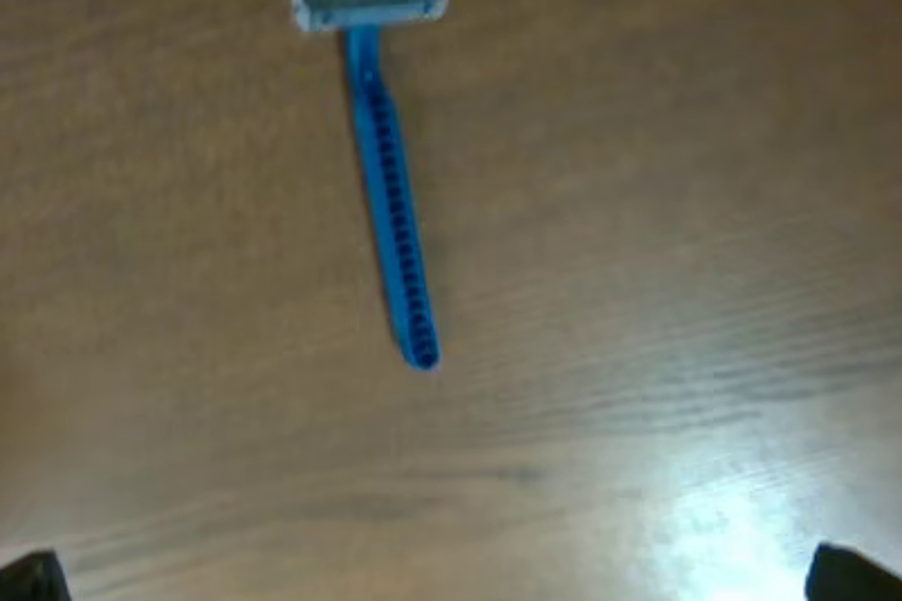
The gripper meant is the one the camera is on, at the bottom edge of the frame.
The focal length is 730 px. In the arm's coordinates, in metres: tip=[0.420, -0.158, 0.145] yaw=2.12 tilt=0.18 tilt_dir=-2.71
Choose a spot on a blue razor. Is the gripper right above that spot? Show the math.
Blue razor: pixel (353, 10)
Spot straight below the gripper: (412, 322)
Gap right in the picture ≈ -0.017 m
Gap up in the picture ≈ 0.093 m
Picture right, in the arm's axes = (cos(yaw), sin(yaw)) = (cos(2.12), sin(2.12)) = (-0.522, 0.853)
Picture up, in the arm's axes = (-sin(yaw), cos(yaw)) = (-0.853, -0.522)
Move = gap right × picture right + gap up × picture up = -0.017 × (-0.522, 0.853) + 0.093 × (-0.853, -0.522) = (-0.070, -0.063) m
Goal = tip + move = (0.420, -0.158) + (-0.070, -0.063) = (0.350, -0.221) m
Length of the move = √((-0.070)² + (-0.063)²) = 0.094 m
Lined up (within 0.02 m)? 0.094 ≥ 0.02, so no
